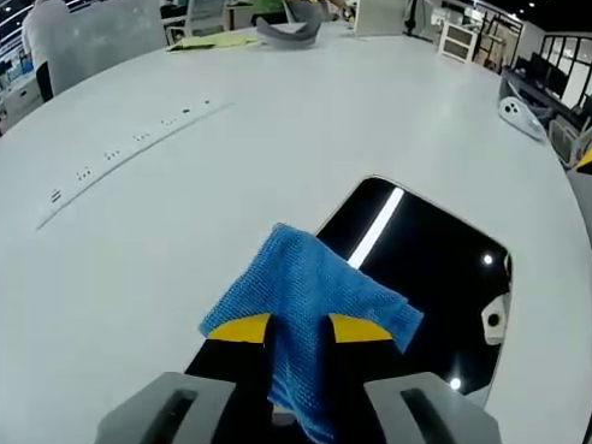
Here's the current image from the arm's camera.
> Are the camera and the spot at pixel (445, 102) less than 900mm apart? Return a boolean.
True
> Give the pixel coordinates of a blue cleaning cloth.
(307, 301)
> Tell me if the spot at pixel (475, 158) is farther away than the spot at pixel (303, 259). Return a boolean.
True
